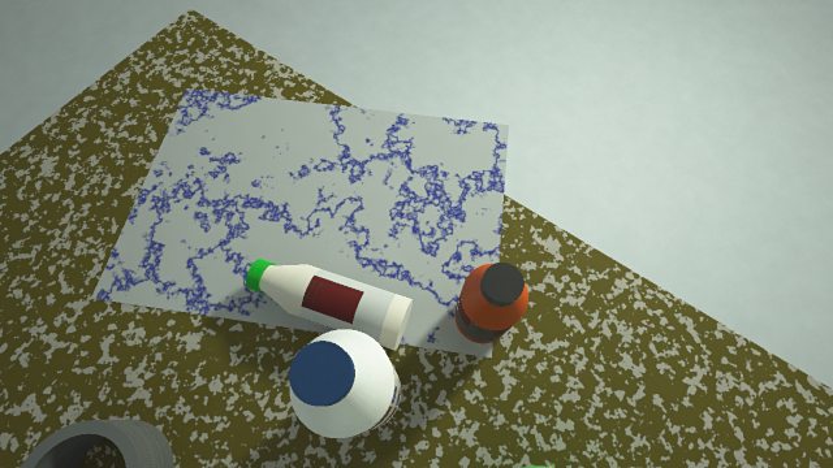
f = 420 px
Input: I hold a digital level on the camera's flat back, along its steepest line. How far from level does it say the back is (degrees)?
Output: 23°
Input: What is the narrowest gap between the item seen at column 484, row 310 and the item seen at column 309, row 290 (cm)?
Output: 4.1cm
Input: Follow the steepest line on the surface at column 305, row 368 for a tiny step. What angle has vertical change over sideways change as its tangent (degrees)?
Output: 0°
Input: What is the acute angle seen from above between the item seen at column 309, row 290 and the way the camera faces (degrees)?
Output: 70°
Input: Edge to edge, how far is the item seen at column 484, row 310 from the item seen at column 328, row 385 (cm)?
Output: 7.0cm
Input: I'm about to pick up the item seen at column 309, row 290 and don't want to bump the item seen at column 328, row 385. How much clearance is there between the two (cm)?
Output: 0.8cm
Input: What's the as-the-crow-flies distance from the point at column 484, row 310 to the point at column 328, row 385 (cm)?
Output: 15.0cm
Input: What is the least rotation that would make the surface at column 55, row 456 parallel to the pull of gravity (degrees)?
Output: 0°
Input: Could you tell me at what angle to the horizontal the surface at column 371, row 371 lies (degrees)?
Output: 64°
